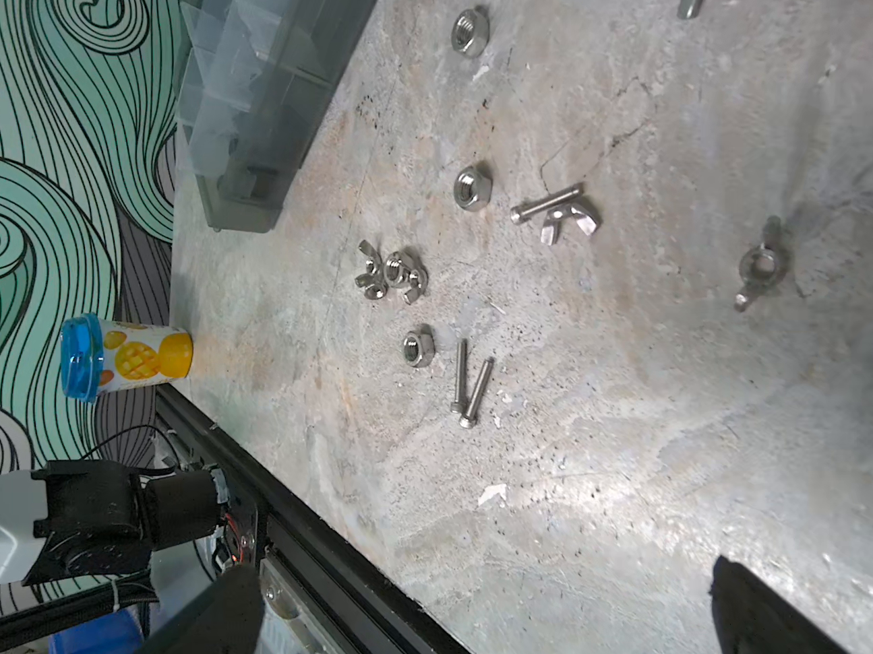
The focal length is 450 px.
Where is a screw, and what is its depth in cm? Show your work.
Pixel: (478, 390)
Endpoints: (465, 428), (487, 358)
Size in the image = √((487 − 465)² + (428 − 358)²) = 73 px
True size ≈ 3.6 cm
Depth = focal length × true size / size in the image = 450 × 3.6 / 73 = 22.2 cm
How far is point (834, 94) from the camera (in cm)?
13.8
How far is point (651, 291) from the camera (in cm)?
17.6
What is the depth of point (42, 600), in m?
0.619
